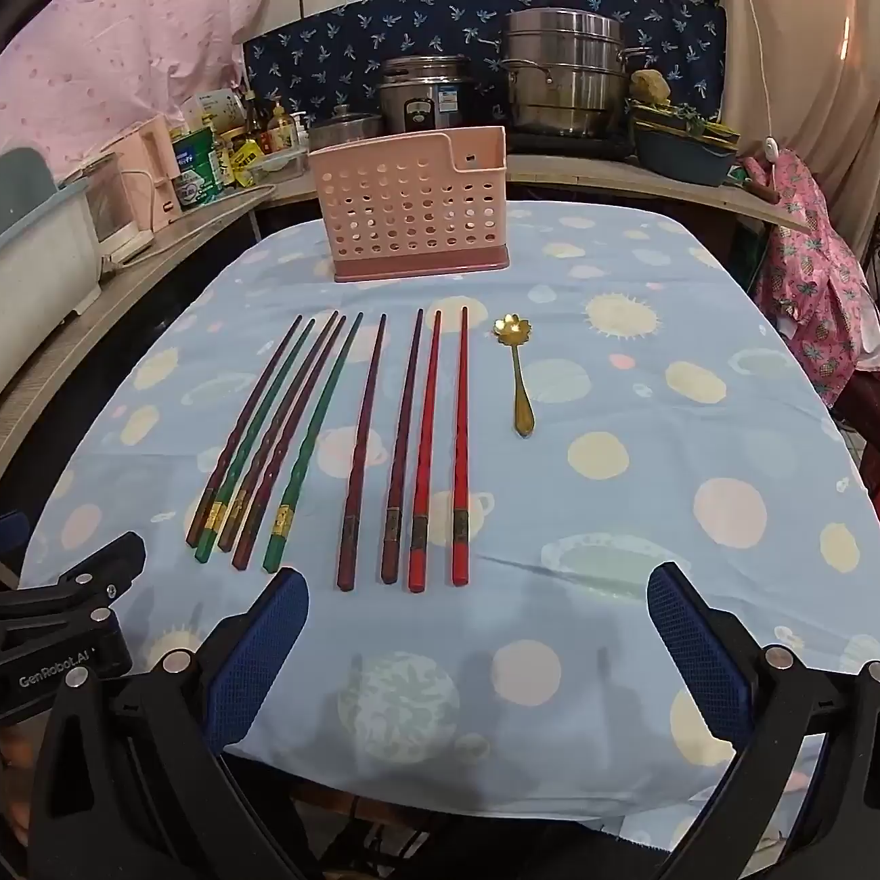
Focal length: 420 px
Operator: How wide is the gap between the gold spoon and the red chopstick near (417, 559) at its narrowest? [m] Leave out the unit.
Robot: 0.043
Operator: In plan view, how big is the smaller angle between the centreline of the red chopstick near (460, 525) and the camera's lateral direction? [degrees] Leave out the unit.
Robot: 88
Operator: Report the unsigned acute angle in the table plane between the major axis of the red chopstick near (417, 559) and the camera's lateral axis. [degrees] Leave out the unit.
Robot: 88
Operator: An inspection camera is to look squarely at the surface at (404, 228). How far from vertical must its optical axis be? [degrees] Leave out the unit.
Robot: 88
